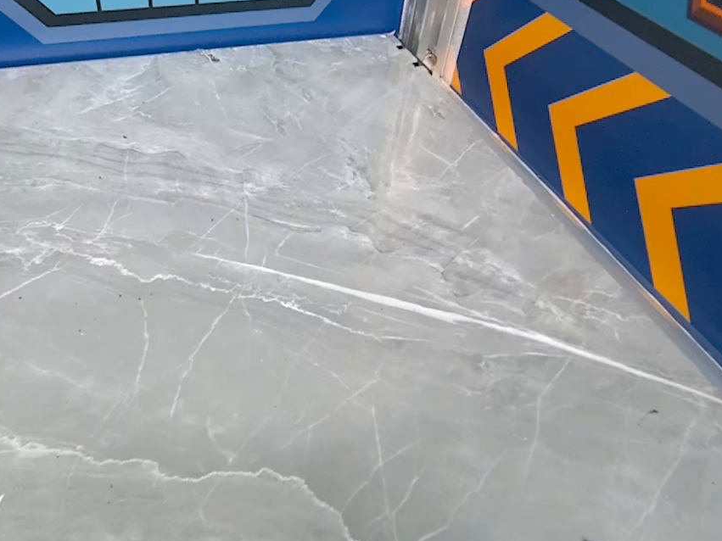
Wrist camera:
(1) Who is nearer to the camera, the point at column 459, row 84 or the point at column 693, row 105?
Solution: the point at column 693, row 105
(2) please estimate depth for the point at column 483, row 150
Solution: Looks like 36.1 cm.
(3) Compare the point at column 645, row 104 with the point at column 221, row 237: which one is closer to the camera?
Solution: That would be the point at column 221, row 237.
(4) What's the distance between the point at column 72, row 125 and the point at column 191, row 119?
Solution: It comes to 7.1 cm.
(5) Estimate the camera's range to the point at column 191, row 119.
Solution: That's 34.3 cm.
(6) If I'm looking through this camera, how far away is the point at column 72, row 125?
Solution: It's 32.3 cm away.
